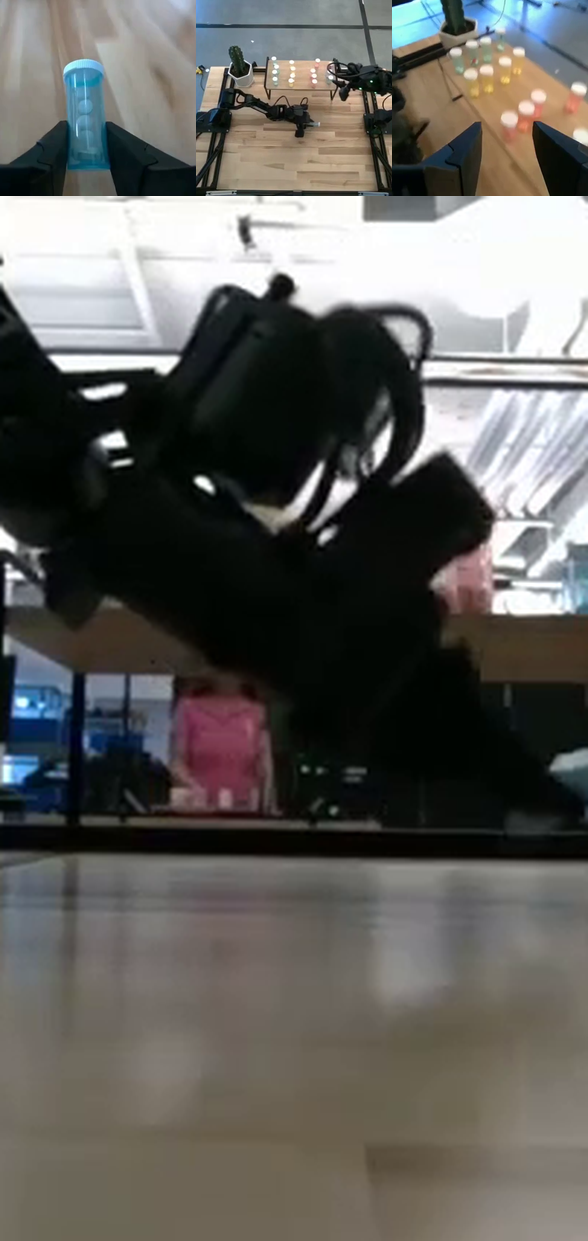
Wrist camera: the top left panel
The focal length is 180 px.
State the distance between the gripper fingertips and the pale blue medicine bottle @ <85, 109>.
Approximately 17 mm
